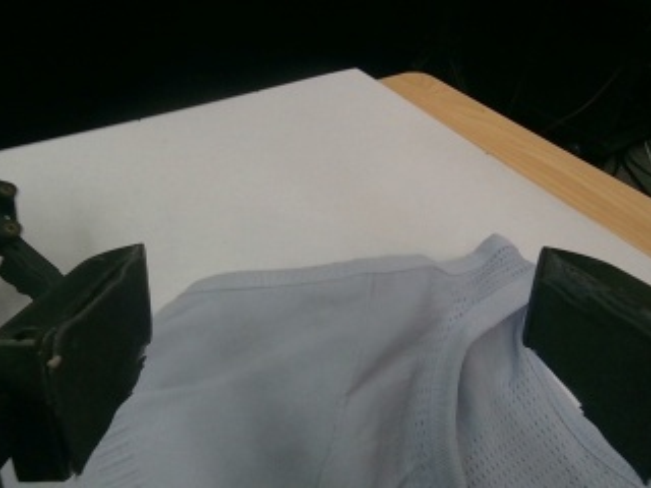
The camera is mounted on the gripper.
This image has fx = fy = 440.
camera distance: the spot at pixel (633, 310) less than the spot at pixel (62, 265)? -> Yes
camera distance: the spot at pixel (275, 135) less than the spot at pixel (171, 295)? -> No
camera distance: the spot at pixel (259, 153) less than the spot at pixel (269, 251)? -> No
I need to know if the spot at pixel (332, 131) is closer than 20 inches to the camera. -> Yes
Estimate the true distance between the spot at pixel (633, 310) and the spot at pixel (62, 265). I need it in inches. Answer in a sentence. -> The vector from the spot at pixel (633, 310) to the spot at pixel (62, 265) has a length of 11.6 inches.
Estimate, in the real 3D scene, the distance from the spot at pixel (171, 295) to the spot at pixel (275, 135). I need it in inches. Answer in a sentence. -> The distance separating the spot at pixel (171, 295) and the spot at pixel (275, 135) is roughly 7.7 inches.
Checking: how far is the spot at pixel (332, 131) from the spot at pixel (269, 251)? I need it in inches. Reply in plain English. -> Straight-line distance, the spot at pixel (332, 131) to the spot at pixel (269, 251): 6.5 inches.
